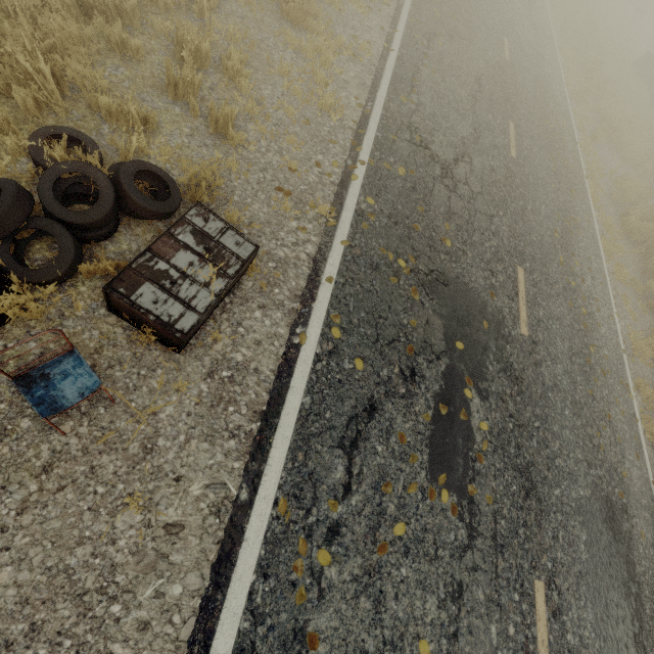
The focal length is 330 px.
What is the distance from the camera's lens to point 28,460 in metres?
2.53

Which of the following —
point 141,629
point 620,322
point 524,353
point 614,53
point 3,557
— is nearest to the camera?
point 3,557

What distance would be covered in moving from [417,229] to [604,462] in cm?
503

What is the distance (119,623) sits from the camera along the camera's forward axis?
8.04ft

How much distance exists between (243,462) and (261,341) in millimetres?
1261

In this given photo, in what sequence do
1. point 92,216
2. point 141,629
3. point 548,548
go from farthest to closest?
point 548,548 > point 92,216 > point 141,629

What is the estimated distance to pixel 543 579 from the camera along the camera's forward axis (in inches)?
159

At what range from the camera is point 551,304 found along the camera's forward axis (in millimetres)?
6426

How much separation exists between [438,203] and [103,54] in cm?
527

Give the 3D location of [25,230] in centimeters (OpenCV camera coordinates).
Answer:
(-264, -85, 286)

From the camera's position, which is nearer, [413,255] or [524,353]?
[413,255]

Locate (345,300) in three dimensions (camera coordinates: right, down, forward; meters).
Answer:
(0.25, -0.34, 4.25)

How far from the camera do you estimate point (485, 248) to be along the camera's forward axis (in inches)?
237

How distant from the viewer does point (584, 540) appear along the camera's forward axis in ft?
15.2

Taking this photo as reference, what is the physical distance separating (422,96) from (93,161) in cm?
672

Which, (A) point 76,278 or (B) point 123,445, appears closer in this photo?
(B) point 123,445

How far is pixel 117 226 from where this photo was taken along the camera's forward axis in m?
3.34

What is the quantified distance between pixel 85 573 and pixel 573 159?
14.2 meters

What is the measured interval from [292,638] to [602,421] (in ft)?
20.4

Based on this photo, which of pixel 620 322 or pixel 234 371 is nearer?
pixel 234 371

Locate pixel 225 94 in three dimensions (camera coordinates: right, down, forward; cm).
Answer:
(-148, -337, 475)

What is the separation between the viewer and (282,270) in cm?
414

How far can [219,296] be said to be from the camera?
318 cm
